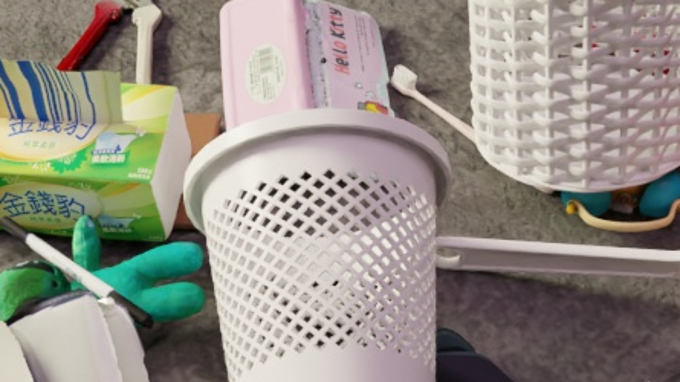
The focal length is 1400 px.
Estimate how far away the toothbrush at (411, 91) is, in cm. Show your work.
Opposite edges: (394, 67), (544, 193)
Actual span parallel to the image plane ≈ 16.5 cm
Apparent span = √((544 − 394)² + (193 − 67)²) = 196 px
Depth = focal length × actual span / apparent span = 1400 × 16.5 / 196 = 117.9 cm
